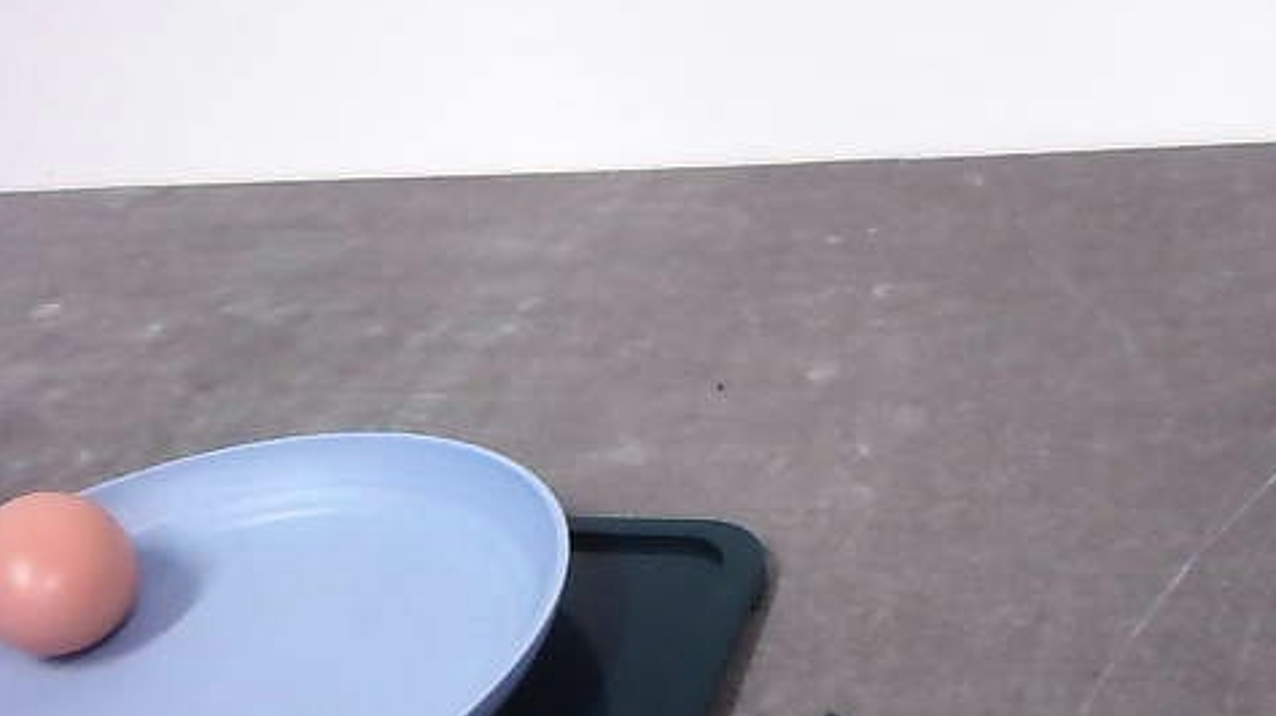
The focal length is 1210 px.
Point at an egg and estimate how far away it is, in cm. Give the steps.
Location: (52, 577)
Edge pixels: (51, 493), (51, 658)
Span in pixels = 658 − 493 = 165 px
Actual span ≈ 4.5 cm
Depth = focal length × actual span ÷ span in pixels = 1210 × 4.5 ÷ 165 = 33.0 cm
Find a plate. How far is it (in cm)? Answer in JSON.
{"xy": [423, 631], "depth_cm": 34.3}
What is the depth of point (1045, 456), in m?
0.414
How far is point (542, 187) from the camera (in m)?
0.715
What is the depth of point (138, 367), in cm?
54.0
